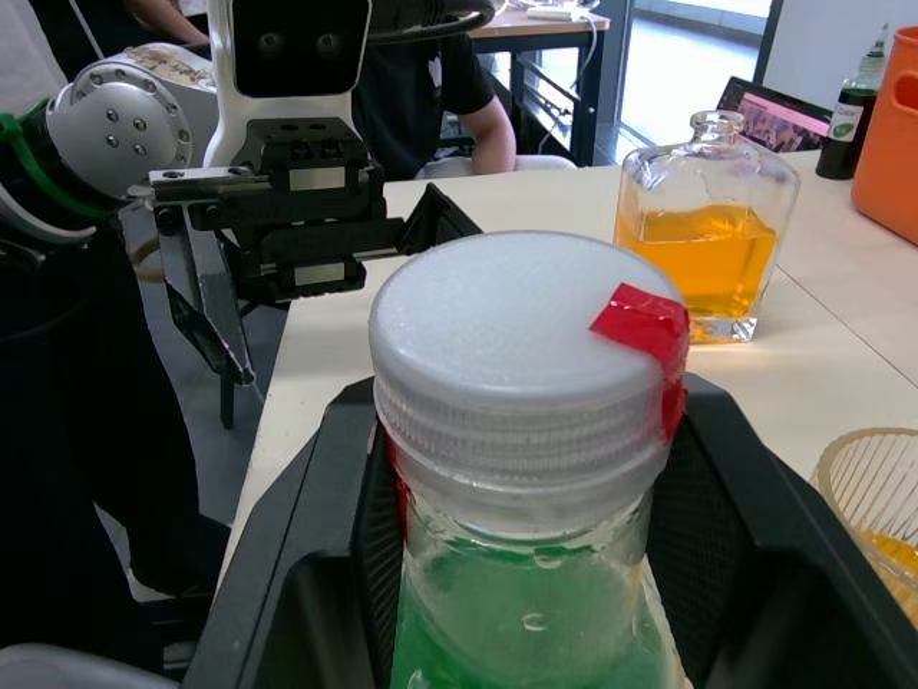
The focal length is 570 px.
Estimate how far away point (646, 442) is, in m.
0.06
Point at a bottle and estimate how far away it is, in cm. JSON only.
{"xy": [521, 419], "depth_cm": 5.6}
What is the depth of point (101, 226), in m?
0.29
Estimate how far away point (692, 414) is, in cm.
7.1
